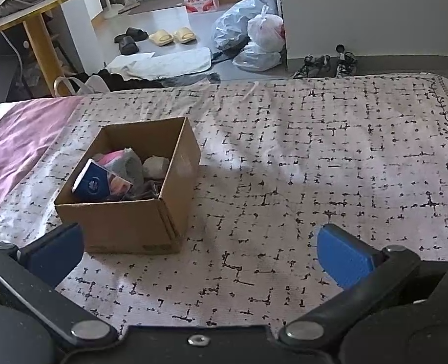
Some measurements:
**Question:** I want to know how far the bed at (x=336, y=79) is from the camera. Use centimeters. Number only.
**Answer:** 73.3

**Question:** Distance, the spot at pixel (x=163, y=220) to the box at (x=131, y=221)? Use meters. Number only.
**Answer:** 0.042

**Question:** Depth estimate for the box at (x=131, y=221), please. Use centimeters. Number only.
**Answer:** 44.2

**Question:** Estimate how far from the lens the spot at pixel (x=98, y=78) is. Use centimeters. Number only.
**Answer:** 141.7

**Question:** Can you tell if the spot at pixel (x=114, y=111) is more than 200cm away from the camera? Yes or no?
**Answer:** No

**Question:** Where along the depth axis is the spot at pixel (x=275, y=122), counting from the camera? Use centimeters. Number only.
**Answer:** 68.4

